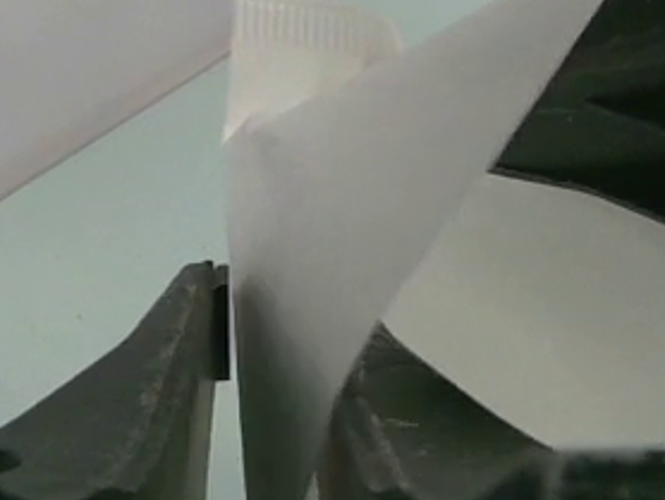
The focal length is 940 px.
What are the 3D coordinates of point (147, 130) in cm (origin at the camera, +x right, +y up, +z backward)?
(-14.6, 9.4, -72.4)

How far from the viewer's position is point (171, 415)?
91 millimetres

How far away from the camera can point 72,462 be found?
7.7 centimetres

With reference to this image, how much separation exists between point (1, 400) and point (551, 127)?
54.7cm

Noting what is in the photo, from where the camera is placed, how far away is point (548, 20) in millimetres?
113

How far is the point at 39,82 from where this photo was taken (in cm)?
66.8

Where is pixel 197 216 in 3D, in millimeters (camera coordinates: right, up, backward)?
(-98, 25, -672)

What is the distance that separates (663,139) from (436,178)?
3.7cm

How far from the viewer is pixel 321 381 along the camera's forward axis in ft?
0.370

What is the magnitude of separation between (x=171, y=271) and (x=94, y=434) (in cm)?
57.3

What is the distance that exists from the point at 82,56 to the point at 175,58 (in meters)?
0.084

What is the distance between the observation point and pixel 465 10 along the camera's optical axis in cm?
75.2

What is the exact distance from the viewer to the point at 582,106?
5.10 inches

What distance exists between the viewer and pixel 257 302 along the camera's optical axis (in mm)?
132

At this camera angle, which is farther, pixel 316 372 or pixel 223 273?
pixel 223 273

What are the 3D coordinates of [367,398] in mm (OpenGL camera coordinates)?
(3, -15, -95)

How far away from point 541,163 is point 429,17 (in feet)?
2.082

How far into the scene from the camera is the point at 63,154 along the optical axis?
0.725 metres

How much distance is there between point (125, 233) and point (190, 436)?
584 mm
